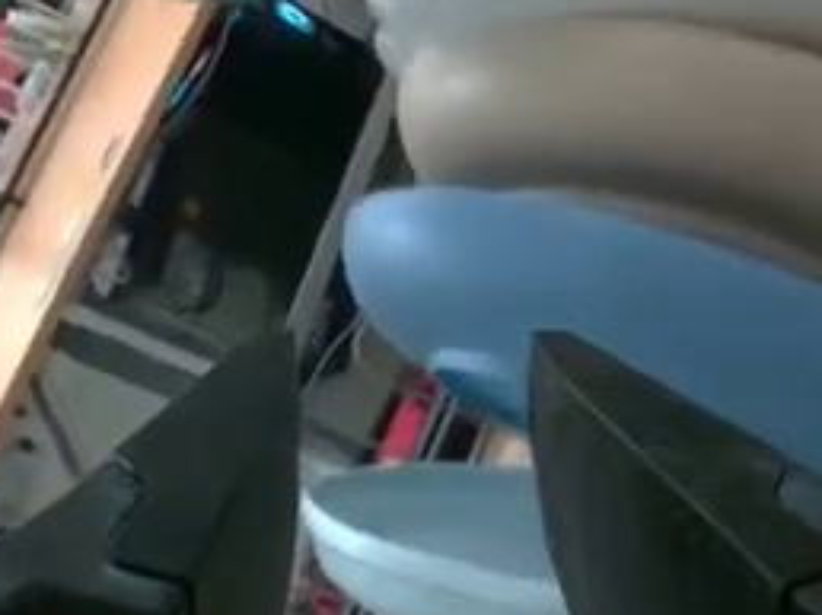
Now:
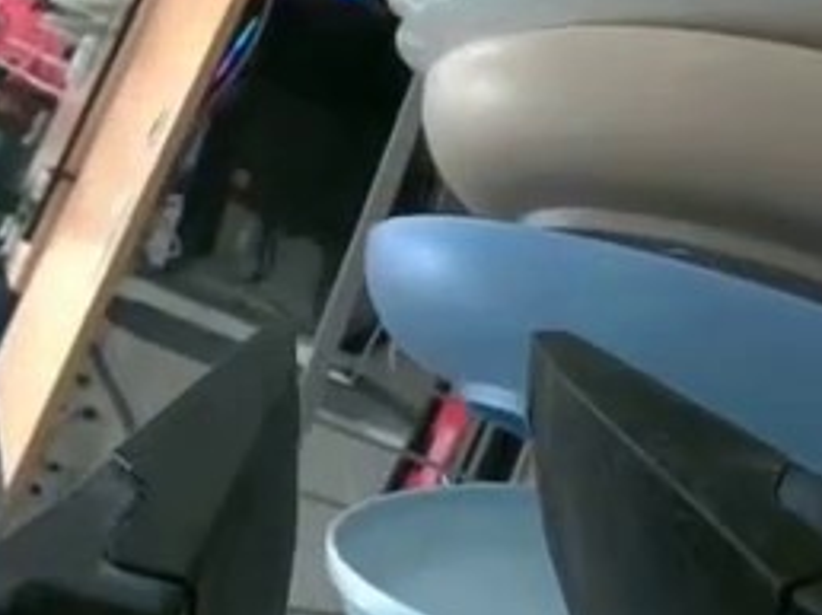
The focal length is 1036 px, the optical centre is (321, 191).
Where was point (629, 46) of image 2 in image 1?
[598, 39]
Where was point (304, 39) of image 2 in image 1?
[256, 74]
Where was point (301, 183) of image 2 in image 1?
[247, 214]
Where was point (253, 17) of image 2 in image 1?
[207, 48]
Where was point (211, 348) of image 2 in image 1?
[161, 377]
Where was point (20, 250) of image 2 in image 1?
out of view
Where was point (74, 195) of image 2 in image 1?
[22, 221]
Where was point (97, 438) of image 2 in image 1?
[35, 468]
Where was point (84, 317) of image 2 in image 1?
[29, 342]
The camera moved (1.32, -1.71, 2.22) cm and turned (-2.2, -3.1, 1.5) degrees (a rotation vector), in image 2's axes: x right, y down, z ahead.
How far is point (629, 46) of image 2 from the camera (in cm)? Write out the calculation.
Match in image 1: (598, 39)
Lens distortion: small
Without the rotation = (598, 39) rotated by (2.2, 3.1, -1.5) degrees = (656, -13)
Shift in y = -13 - 46 = -59 px
Pixels from centre = -13 - 191 = -204 px
Depth = (focal length * move down - pixels from centre * move ahead) / shift = (1036 * (-1.71) - (-204) * 2.22) / (-59) = (-1771.56 - (-452.88)) / (-59) = -1318.68 / (-59) = 22.4 cm
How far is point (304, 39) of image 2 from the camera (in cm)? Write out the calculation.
Match in image 1: (256, 74)
Lens distortion: small
Without the rotation = (256, 74) rotated by (2.2, 3.1, -1.5) degrees = (308, 35)
Shift in x = 308 - 304 = 4 px, too small to triangulate
Estimated depth ~ 251.9 cm
